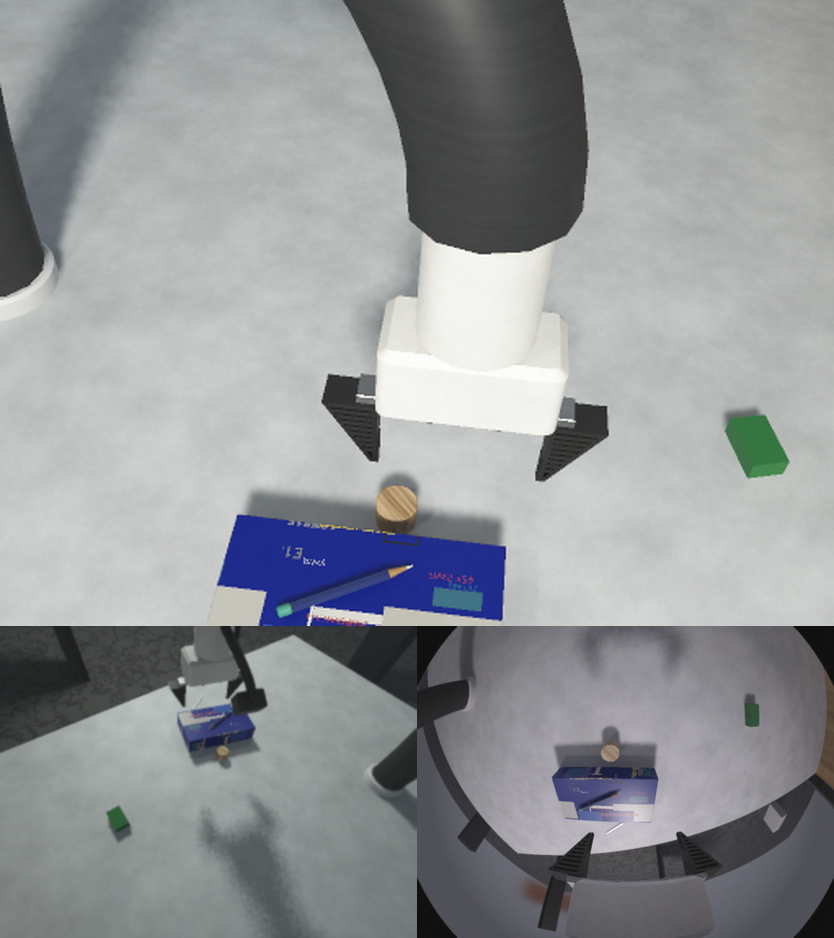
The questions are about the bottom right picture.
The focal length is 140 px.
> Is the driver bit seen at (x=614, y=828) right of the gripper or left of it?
left
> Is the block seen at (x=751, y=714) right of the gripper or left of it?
right
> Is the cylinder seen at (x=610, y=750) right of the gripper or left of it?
left
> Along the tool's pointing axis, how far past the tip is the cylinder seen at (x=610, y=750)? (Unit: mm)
about 111 mm
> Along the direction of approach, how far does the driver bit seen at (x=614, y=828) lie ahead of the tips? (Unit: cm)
about 14.2 cm
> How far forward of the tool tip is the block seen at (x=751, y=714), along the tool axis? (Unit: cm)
about 10.9 cm
